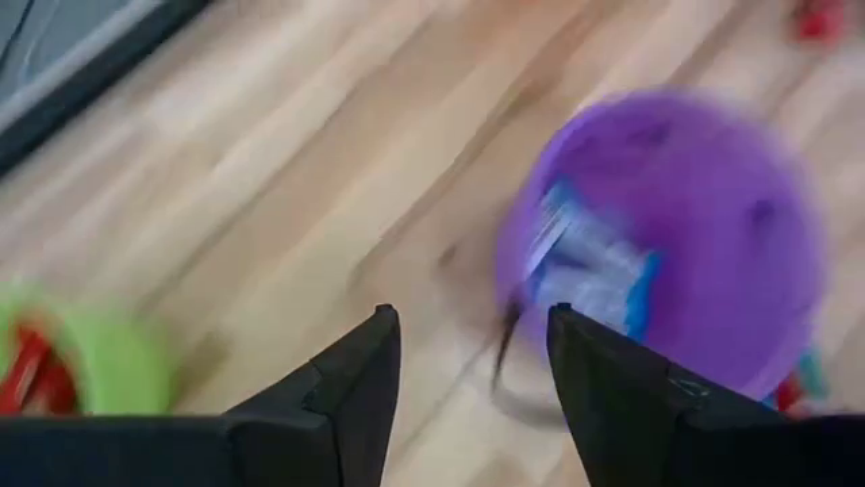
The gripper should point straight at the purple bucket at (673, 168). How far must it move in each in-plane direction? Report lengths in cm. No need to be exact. 15 to the right; 0 up
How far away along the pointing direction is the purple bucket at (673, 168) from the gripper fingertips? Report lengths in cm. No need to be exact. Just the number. 20
